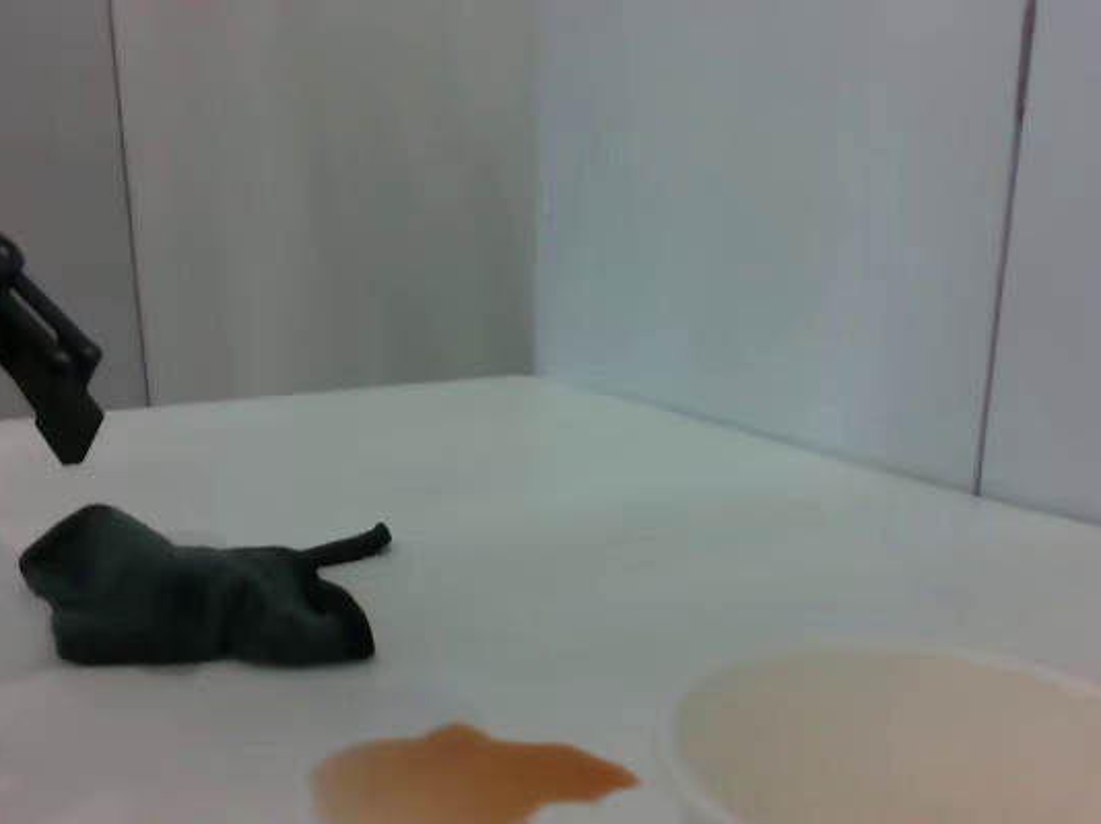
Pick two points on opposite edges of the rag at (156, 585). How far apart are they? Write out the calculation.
Physical span ≈ 10.8 cm
Opposite edges: (27, 584), (340, 587)
Apparent span = √((340 − 27)² + (587 − 584)²) = 313 px
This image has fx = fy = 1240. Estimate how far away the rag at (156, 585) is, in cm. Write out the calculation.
Distance = focal length × physical span ÷ apparent span = 1240 × 10.8 ÷ 313 = 42.8 cm
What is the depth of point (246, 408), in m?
0.761
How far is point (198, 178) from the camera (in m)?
1.559
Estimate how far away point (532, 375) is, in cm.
89.8
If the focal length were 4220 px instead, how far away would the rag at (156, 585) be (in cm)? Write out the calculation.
Distance = focal length × physical span ÷ apparent span = 4220 × 10.8 ÷ 313 = 145.6 cm
